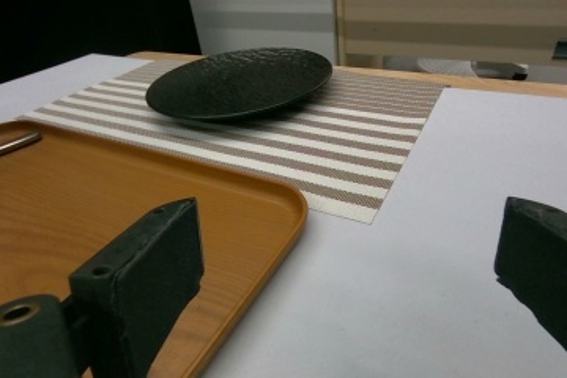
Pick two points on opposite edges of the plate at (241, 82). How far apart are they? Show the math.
Real size ≈ 20.1 cm
Edges: (146, 99), (331, 68)
Apparent size = √((331 − 146)² + (99 − 68)²) = 188 px
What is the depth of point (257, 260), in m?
0.196
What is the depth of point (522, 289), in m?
0.089
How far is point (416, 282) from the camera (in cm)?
17.9
